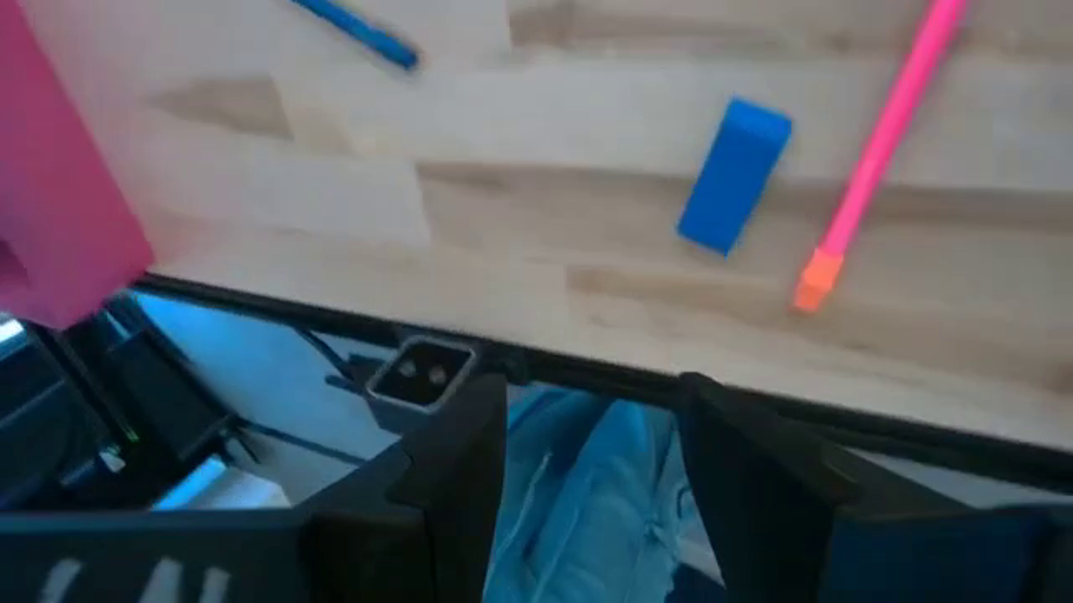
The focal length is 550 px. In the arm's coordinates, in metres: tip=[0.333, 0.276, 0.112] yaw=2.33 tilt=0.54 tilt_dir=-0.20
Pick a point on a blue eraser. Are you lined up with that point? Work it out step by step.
Blue eraser: at (755, 131)
Spot straight below the gripper: (719, 181)
Offset right in the image ≈ 0.008 m
Offset up in the image ≈ 0.019 m
Image right, in the arm's axes = (cos(yaw), sin(yaw)) = (cos(2.33), sin(2.33)) = (-0.688, 0.725)
Image up, in the arm's axes = (-sin(yaw), cos(yaw)) = (-0.725, -0.688)
Move = offset right · image right + offset up · image up = 0.008 · (-0.688, 0.725) + 0.019 · (-0.725, -0.688) = (-0.019, -0.007) m
Target = tip + move = (0.333, 0.276) + (-0.019, -0.007) = (0.314, 0.269) m
Distance to move = √((-0.019)² + (-0.007)²) = 0.02025 m
Lined up (within 0.02 m)? 0.02025 ≥ 0.02, so no
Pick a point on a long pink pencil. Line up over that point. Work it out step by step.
Long pink pencil: at (825, 268)
Spot straight below the gripper: (719, 181)
Offset right in the image ≈ 0.042 m
Offset up in the image ≈ -0.023 m
Image right, in the arm's axes = (cos(yaw), sin(yaw)) = (cos(2.33), sin(2.33)) = (-0.688, 0.725)
Image up, in the arm's axes = (-sin(yaw), cos(yaw)) = (-0.725, -0.688)
Move = offset right · image right + offset up · image up = 0.042 · (-0.688, 0.725) + (-0.023) · (-0.725, -0.688) = (-0.012, 0.046) m
Target = tip + move = (0.333, 0.276) + (-0.012, 0.046) = (0.321, 0.322) m
Distance to move = √((-0.012)² + 0.046²) = 0.048 m
Already lined up (within 0.02 m)? 0.048 ≥ 0.02, so no
